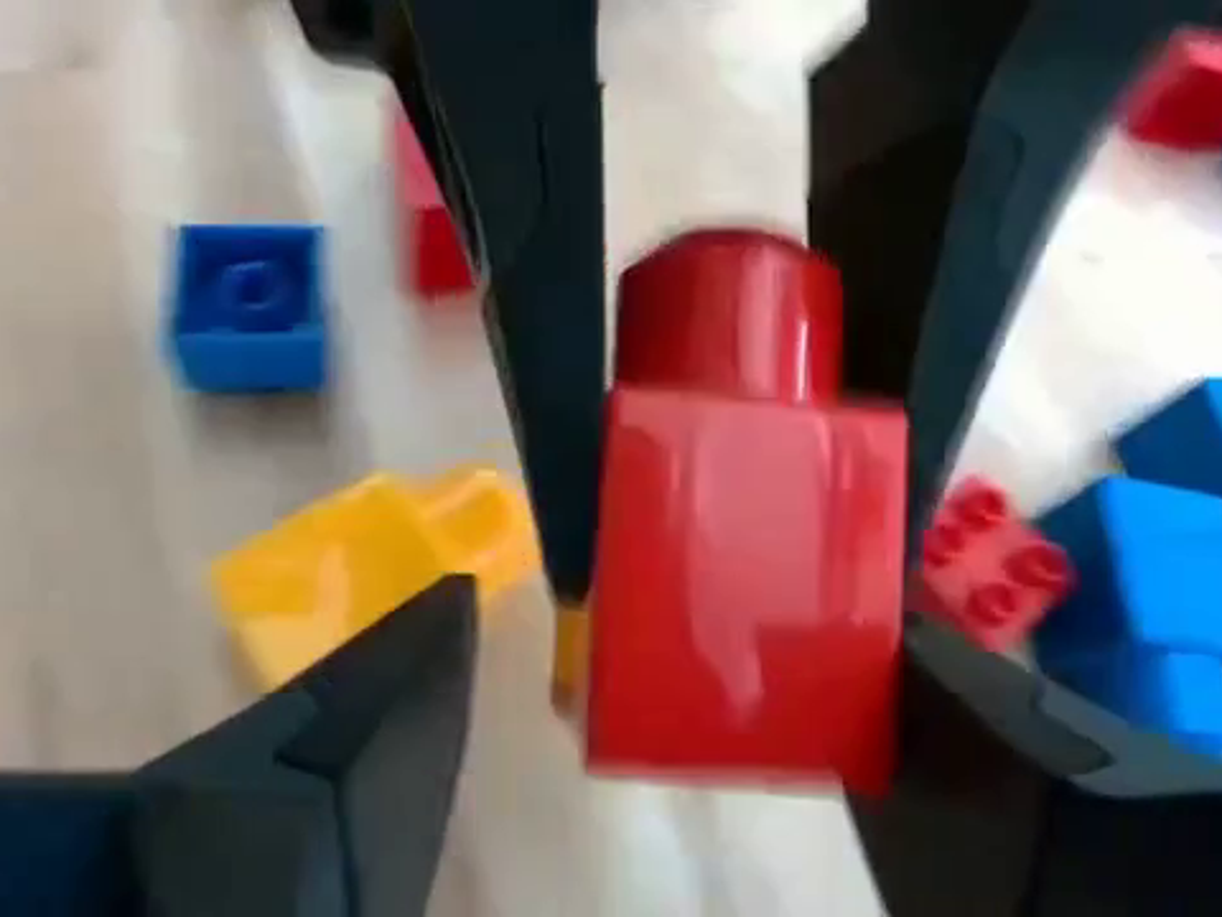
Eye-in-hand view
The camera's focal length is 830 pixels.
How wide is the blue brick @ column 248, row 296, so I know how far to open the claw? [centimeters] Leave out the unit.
3.3
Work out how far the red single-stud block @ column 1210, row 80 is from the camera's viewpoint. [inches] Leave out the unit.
10.9
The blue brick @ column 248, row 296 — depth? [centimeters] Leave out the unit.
18.3
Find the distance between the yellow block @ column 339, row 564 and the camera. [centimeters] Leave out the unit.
14.9
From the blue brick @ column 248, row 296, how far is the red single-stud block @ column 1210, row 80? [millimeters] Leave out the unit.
318
